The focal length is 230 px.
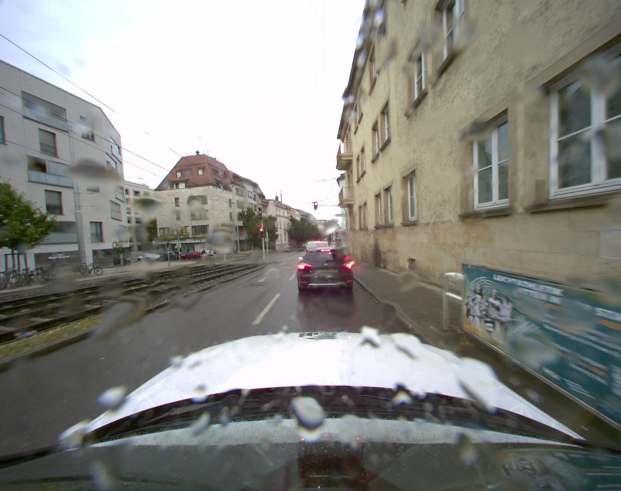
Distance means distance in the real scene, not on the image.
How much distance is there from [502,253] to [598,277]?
1.49m

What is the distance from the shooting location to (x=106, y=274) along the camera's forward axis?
19.8 m

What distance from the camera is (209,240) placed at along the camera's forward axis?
4859 cm

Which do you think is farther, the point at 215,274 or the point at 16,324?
the point at 215,274

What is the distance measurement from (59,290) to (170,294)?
6993 millimetres

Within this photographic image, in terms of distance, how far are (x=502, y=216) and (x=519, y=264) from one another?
0.91m

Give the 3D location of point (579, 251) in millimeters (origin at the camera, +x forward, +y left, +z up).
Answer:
(3087, -3513, -96)

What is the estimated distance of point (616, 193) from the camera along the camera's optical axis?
2606 millimetres

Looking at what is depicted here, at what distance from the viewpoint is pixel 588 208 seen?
9.72 feet

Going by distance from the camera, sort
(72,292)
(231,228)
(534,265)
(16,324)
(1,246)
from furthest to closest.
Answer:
(231,228) → (1,246) → (72,292) → (16,324) → (534,265)

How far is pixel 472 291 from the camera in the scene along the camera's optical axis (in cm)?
295

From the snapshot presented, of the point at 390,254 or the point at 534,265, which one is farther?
the point at 390,254

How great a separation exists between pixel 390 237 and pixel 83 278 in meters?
22.4

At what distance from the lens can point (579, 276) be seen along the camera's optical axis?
10.2 feet

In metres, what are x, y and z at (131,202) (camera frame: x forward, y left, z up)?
(69.38, 54.65, 12.19)

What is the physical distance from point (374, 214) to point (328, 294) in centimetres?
808

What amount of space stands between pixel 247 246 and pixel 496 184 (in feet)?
176

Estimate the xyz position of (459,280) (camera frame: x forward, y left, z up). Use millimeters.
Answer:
(3229, -2009, -499)

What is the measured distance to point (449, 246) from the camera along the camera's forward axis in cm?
611

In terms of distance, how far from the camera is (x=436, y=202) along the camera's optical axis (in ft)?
21.9

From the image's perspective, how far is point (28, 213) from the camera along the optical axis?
1543 centimetres

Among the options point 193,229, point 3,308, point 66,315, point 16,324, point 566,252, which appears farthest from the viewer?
point 193,229

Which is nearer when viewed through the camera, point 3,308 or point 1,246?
point 3,308
